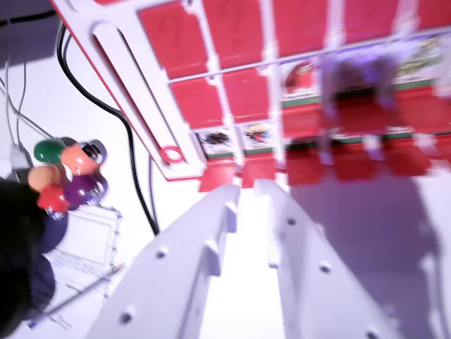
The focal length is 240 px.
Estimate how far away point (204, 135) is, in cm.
18.6
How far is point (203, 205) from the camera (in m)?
0.084
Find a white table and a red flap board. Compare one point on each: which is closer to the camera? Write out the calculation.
White table: pixel (63, 120), depth ≈ 25.3 cm
Red flap board: pixel (246, 78), depth ≈ 14.2 cm
Depths: 14.2 < 25.3
Closer to the camera: red flap board
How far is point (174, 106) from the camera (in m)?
0.159
